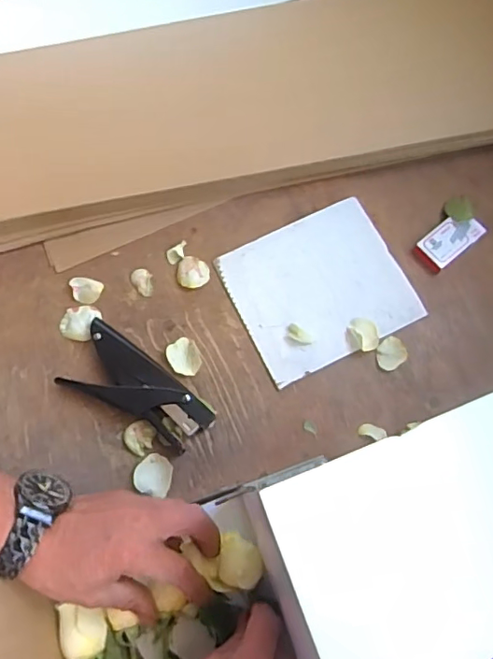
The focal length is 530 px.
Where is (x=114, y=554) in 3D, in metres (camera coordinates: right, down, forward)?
(-0.093, 0.158, 0.382)

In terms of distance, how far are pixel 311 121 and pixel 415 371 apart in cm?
28.2

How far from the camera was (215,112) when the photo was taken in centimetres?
56.8

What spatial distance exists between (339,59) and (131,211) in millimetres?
281

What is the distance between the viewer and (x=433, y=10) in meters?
0.60

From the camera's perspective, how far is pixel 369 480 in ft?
0.99

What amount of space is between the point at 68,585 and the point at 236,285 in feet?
1.02

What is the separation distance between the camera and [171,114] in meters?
0.57

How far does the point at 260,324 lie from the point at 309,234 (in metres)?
0.12

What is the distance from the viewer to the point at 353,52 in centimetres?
57.8

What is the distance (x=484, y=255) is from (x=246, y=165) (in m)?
0.27

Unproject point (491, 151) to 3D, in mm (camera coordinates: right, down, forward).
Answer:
(285, -207, 617)

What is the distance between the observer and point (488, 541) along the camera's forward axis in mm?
317

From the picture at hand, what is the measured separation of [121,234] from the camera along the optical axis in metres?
0.59

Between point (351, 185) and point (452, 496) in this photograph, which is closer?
point (452, 496)

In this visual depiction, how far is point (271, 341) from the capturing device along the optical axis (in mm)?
545

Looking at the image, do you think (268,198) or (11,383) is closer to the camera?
(11,383)

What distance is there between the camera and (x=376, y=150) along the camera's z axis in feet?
1.83

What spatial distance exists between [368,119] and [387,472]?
403mm

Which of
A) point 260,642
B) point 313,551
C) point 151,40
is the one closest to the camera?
point 313,551

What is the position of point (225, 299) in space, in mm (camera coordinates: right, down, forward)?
(-22, -32, 562)

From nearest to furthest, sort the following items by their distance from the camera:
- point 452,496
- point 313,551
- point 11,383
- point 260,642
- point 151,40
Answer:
point 313,551
point 452,496
point 260,642
point 11,383
point 151,40

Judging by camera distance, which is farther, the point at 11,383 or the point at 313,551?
the point at 11,383
